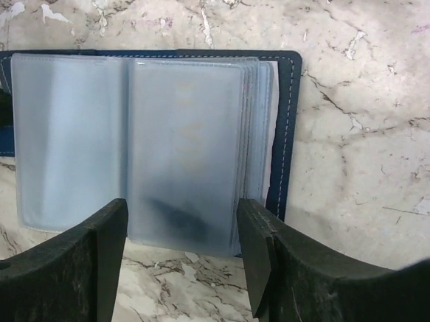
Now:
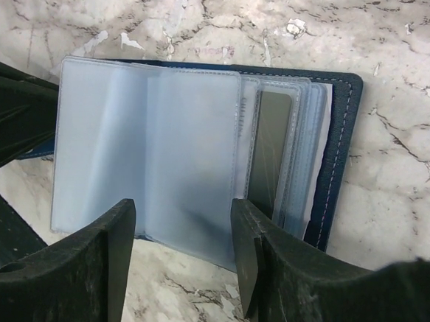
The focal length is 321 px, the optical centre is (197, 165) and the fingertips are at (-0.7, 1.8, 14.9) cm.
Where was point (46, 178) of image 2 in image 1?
out of view
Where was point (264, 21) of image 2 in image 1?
out of view
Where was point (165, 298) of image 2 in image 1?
[124, 277]
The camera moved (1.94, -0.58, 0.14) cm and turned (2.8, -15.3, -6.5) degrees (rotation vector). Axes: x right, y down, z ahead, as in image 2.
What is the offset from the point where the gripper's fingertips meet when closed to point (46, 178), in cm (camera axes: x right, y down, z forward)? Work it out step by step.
In image 1: out of view, so can't triangulate
Depth ≈ 24.9 cm
Right of the camera = (x − centre x) × depth ÷ focal length = (46 − 197) × 24.9 ÷ 321 = -11.7 cm
Down from the camera = (y − centre y) × depth ÷ focal length = (178 − 165) × 24.9 ÷ 321 = 1.0 cm
Offset = (right, down, depth) − fingertips = (-11.7, 1.0, 24.9) − (-0.7, 1.8, 14.9) = (-11.0, -0.8, 10.0) cm
If I closed now, would that point be between the fingertips? no
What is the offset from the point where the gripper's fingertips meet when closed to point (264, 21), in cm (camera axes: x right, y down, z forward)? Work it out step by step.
In image 1: out of view, so can't triangulate
Depth ≈ 14.5 cm
Right of the camera = (x − centre x) × depth ÷ focal length = (264 − 197) × 14.5 ÷ 321 = 3.0 cm
Down from the camera = (y − centre y) × depth ÷ focal length = (21 − 165) × 14.5 ÷ 321 = -6.5 cm
Offset = (right, down, depth) − fingertips = (3.0, -6.5, 14.5) − (-0.7, 1.8, 14.9) = (3.7, -8.3, -0.4) cm
If I closed now, would that point be between the fingertips? no
